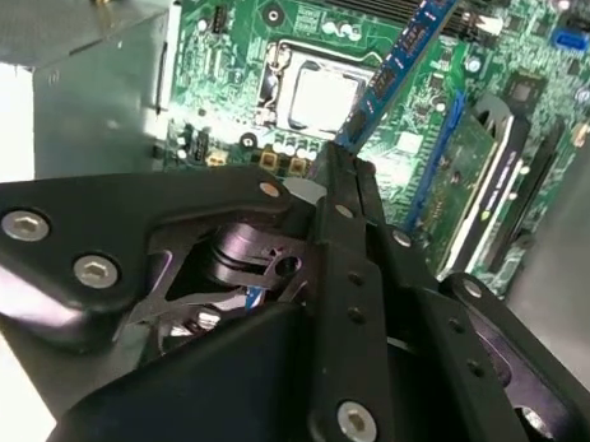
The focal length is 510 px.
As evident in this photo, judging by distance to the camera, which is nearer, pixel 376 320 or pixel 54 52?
pixel 376 320

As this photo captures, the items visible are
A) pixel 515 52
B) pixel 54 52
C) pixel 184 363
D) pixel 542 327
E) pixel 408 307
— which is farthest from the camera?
pixel 542 327

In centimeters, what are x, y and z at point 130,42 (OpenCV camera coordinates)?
(-7.6, -8.2, 23.2)

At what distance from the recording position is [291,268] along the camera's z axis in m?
0.119

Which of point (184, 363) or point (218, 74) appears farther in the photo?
point (218, 74)

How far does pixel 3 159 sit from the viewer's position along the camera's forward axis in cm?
16.5

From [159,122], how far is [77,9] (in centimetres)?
9.0

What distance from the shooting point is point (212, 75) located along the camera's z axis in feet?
0.950

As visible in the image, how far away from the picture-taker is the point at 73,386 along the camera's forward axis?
0.071 m

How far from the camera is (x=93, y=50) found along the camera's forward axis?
191 mm

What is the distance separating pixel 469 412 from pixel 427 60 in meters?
0.239

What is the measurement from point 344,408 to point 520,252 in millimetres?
302

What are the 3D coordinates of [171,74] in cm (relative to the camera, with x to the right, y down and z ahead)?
(-7.3, -8.6, 29.6)

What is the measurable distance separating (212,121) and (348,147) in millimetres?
152

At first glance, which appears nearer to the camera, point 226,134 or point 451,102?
point 451,102

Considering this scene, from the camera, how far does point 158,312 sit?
0.320 ft

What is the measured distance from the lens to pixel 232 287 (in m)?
0.117

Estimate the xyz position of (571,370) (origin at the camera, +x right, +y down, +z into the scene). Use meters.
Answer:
(0.149, 0.080, 0.268)

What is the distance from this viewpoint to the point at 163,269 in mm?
99

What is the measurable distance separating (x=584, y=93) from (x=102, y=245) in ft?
0.946

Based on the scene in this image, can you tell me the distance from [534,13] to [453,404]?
9.93 inches

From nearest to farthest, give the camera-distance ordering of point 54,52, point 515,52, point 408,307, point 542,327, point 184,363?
point 184,363, point 408,307, point 54,52, point 515,52, point 542,327

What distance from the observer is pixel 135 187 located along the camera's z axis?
0.096 metres
